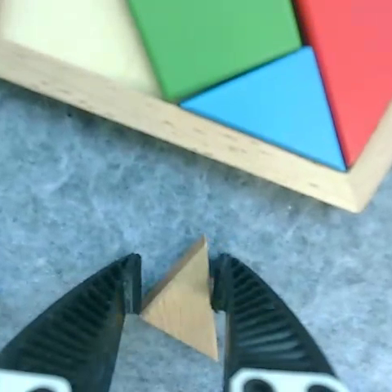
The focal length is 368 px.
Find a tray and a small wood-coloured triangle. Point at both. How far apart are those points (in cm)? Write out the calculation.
Tray: at (138, 98), depth: about 9.4 cm
Small wood-coloured triangle: at (187, 314), depth: about 11.5 cm
Difference in the image plane: about 6.3 cm
Depth difference = 11.5 - 9.4 = 2.1 cm
Straight-line distance = sqrt(difference in the image plane^2 + depth difference^2) = sqrt(6.3^2 + 2.1^2) = 6.6 cm
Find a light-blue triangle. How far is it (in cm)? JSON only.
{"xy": [274, 101], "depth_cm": 9.2}
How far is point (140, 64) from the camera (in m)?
0.095
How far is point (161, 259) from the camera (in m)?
0.118
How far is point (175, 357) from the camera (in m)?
0.135
